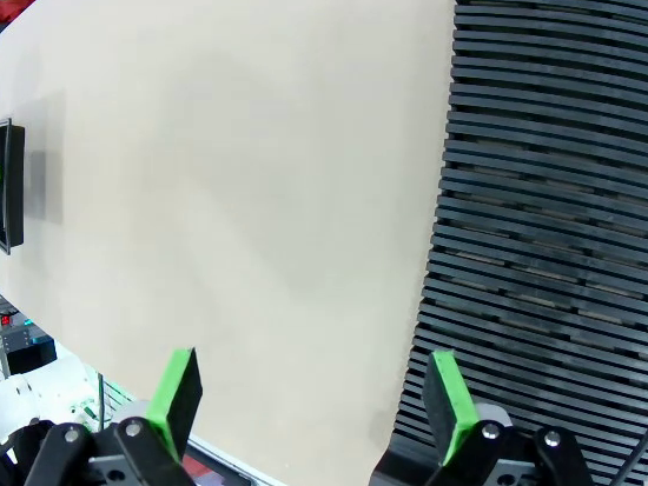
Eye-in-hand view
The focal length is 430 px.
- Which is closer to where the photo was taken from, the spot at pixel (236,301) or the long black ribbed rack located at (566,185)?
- the long black ribbed rack located at (566,185)
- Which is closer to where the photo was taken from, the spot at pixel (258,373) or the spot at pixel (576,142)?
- the spot at pixel (576,142)
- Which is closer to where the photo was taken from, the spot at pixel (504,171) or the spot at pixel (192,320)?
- the spot at pixel (504,171)
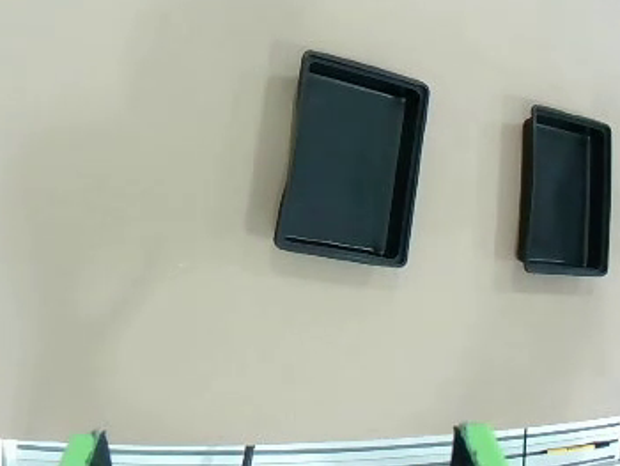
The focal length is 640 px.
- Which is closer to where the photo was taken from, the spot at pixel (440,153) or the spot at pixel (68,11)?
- the spot at pixel (68,11)
